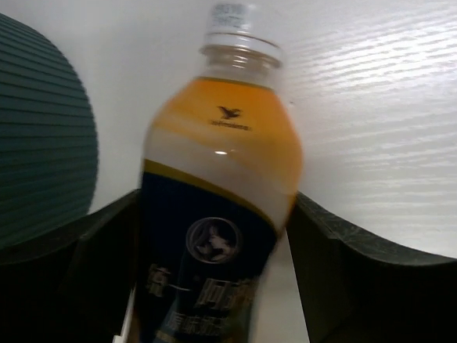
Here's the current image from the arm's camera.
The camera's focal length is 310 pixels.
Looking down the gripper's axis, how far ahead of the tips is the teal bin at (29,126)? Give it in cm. Around 1.6 centimeters.
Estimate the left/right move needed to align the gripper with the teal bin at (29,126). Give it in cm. Left 8.2 centimeters.
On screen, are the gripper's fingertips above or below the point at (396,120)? Below.
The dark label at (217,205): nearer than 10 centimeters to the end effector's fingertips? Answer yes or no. Yes.
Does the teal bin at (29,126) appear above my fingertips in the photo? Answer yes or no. Yes.
